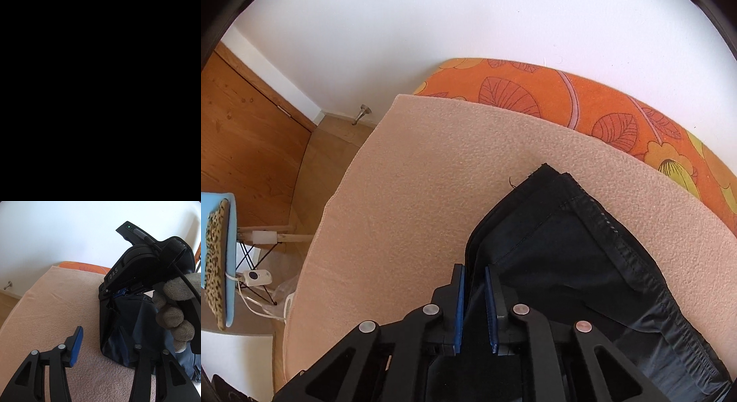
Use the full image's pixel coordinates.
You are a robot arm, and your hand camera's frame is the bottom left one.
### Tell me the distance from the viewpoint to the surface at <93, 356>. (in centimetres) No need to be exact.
Approximately 13 centimetres.

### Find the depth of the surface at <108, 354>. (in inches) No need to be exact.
Approximately 5 inches.

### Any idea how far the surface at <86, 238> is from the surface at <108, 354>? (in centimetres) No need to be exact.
Approximately 39 centimetres.

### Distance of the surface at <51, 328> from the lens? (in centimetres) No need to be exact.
Approximately 15 centimetres.

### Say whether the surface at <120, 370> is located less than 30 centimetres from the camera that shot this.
Yep.

